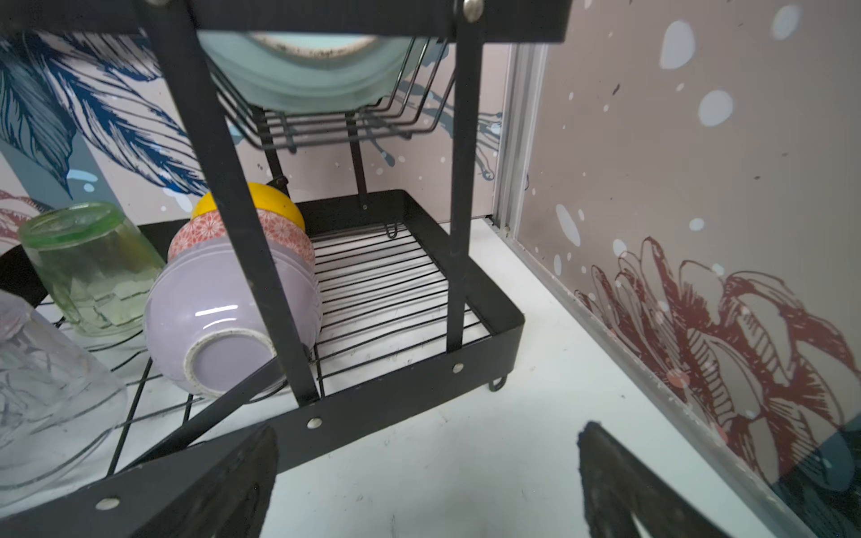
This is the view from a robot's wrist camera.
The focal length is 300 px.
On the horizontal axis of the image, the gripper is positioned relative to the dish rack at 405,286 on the right.
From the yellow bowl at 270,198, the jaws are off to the right as seen in the photo.
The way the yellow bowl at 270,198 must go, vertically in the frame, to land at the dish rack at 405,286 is down.
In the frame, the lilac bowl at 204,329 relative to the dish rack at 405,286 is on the left.
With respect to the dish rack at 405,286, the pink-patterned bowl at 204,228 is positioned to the left in the frame.
